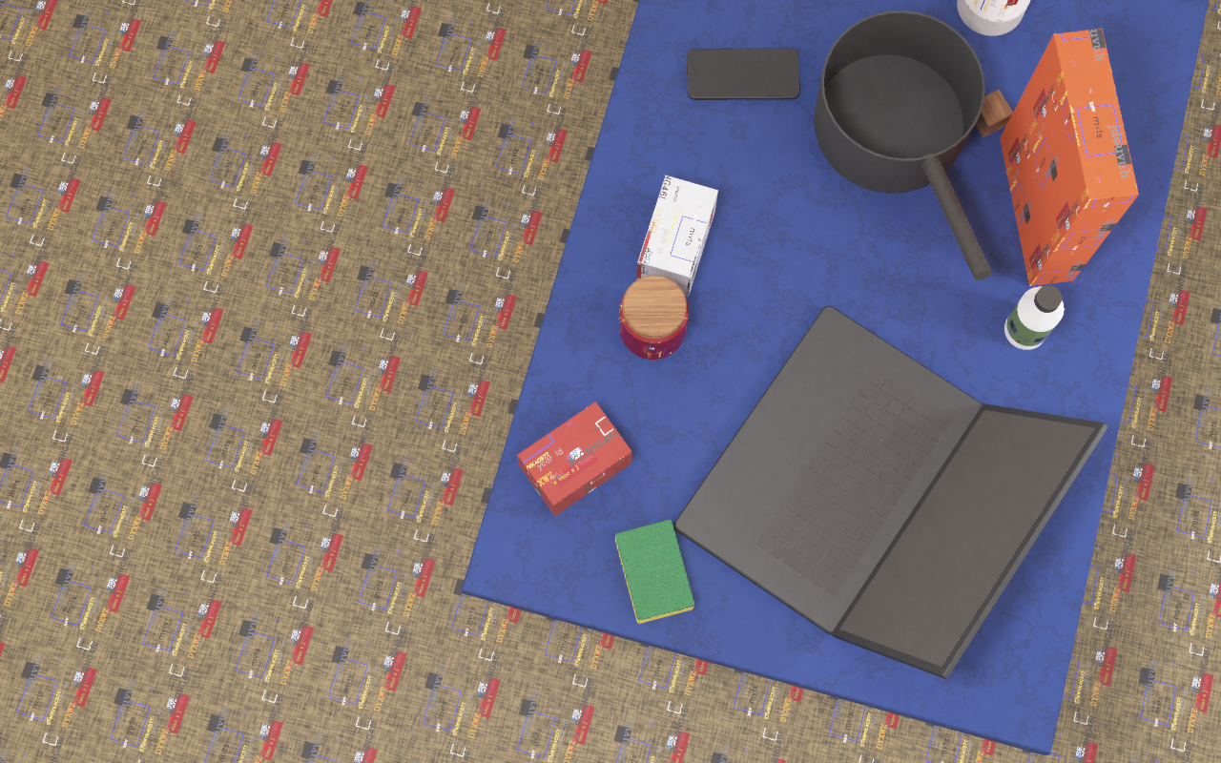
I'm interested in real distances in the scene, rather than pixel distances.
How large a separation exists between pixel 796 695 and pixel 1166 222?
3.271 feet

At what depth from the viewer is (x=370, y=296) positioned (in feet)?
9.78

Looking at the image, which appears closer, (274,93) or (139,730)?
(139,730)

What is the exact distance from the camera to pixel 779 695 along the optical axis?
9.213 ft

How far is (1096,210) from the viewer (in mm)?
2040

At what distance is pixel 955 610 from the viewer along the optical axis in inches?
79.89

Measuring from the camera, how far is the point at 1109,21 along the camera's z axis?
94.02 inches

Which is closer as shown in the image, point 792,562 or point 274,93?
point 792,562

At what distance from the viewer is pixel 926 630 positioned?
6.699 feet

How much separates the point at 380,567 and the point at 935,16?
1.19m

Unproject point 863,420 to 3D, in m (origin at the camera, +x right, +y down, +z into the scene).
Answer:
(0.309, 0.047, 2.231)

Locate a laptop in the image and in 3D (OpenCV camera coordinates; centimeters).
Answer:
(883, 495), at (32.9, 13.7, 220.7)

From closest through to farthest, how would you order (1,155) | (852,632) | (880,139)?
1. (852,632)
2. (880,139)
3. (1,155)

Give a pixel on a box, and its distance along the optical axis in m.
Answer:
(1067,158), 2.063 m

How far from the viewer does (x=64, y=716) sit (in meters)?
2.80

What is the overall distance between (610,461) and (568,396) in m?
0.13

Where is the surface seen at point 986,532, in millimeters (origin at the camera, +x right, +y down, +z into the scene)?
(427, 171, 2076)

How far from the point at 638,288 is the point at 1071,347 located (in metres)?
0.55

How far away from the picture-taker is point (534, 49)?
3.10 meters
